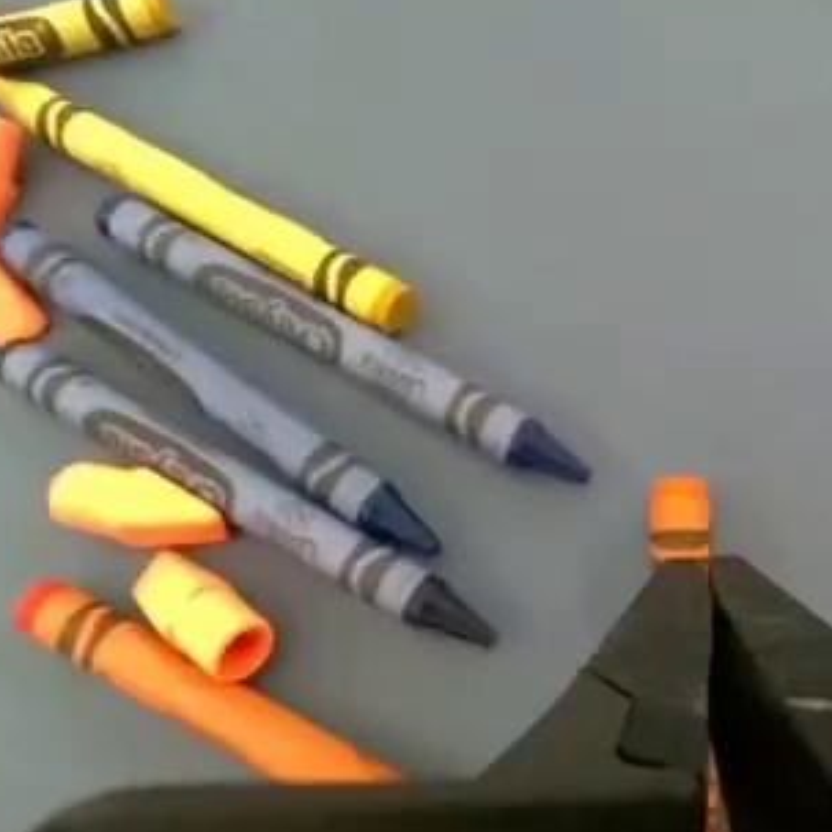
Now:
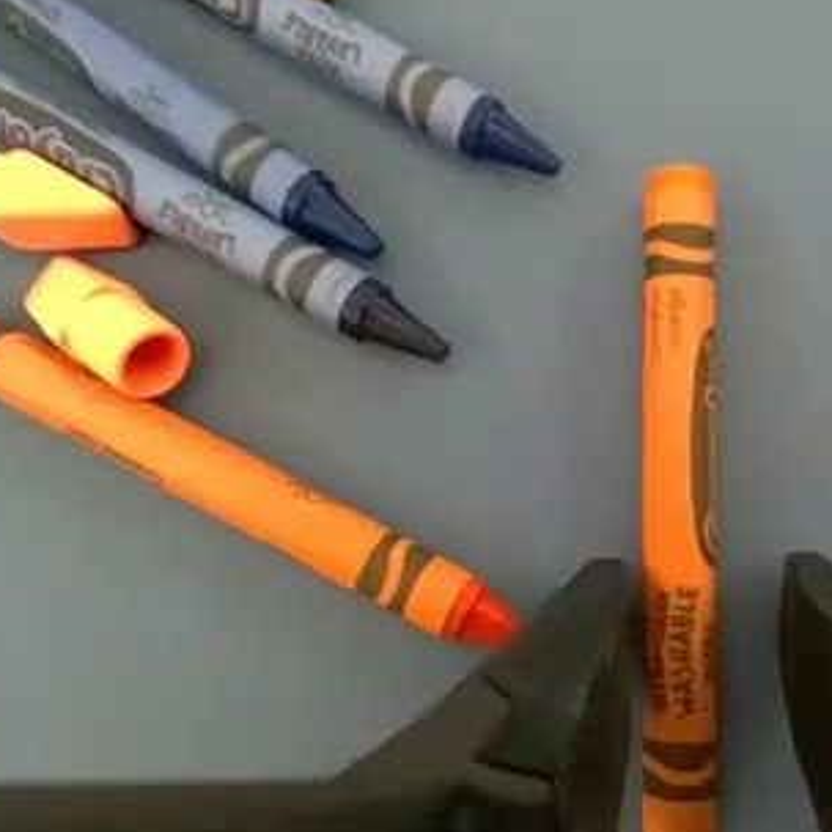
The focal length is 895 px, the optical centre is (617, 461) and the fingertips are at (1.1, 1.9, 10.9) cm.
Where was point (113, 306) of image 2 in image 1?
[214, 603]
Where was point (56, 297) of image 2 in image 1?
[164, 595]
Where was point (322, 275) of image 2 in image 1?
[391, 575]
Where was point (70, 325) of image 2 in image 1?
[176, 621]
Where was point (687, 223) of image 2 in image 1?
[684, 529]
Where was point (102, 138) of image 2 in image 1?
[211, 458]
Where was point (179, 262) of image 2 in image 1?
[265, 556]
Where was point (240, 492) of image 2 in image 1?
[315, 766]
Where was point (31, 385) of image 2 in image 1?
[138, 670]
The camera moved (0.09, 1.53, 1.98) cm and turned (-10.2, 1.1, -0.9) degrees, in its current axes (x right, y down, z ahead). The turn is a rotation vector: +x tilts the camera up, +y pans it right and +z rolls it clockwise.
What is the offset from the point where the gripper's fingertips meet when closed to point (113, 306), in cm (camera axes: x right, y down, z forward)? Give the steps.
Match in image 1: (214, 603)
Lens distortion: small
Without the rotation = (214, 603) rotated by (10.2, -1.1, 0.9) degrees = (197, 437)
Disparity in y = 437 - 306 = 131 px
Pixels from centre = 437 - 461 = -24 px
Depth = (focal length × move down - pixels from centre × move ahead) / disparity = (895 × 1.53 - (-24) × 1.98) / 131 = (1369.35 - (-47.52)) / 131 = 1416.87 / 131 = 10.8 cm
Right of the camera = (x - centre x) × depth / focal length = (113 - 617) × 10.8 / 895 = -6.1 cm
Down from the camera = (y - centre y) × depth / focal length = (306 - 461) × 10.8 / 895 = -1.9 cm
Offset = (right, down, depth) - fingertips = (-6.1, -1.9, 10.8) - (1.1, 1.9, 10.9) = (-7.2, -3.8, -0.1) cm
Between the fingers? no
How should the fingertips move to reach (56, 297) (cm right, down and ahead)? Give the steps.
Match in image 1: (164, 595)
Lens distortion: small
Without the rotation = (164, 595) rotated by (10.2, -1.1, 0.9) degrees = (146, 428)
Disparity in y = 428 - 297 = 131 px
Pixels from centre = 428 - 461 = -33 px
Depth = (focal length × move down - pixels from centre × move ahead) / disparity = (895 × 1.53 - (-33) × 1.98) / 131 = (1369.35 - (-65.34)) / 131 = 1434.69 / 131 = 11.0 cm
Right of the camera = (x - centre x) × depth / focal length = (56 - 617) × 11.0 / 895 = -6.9 cm
Down from the camera = (y - centre y) × depth / focal length = (297 - 461) × 11.0 / 895 = -2.0 cm
Offset = (right, down, depth) - fingertips = (-6.9, -2.0, 11.0) - (1.1, 1.9, 10.9) = (-8.0, -3.9, 0.1) cm
Between the fingers? no
